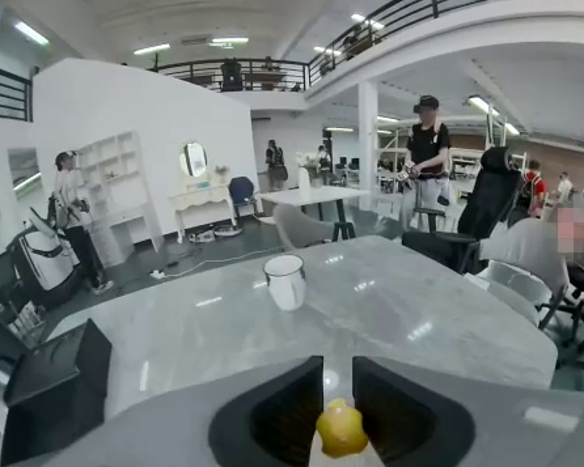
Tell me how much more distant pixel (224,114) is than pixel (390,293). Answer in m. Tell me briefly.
The front-to-back separation from pixel (390,293) back to pixel (224,114) is 2.88 m.

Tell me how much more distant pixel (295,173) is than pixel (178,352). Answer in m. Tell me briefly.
The front-to-back separation from pixel (178,352) back to pixel (295,173) is 6.01 m.

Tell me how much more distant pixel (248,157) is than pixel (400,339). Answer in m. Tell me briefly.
The front-to-back separation from pixel (400,339) back to pixel (248,157) is 3.35 m.

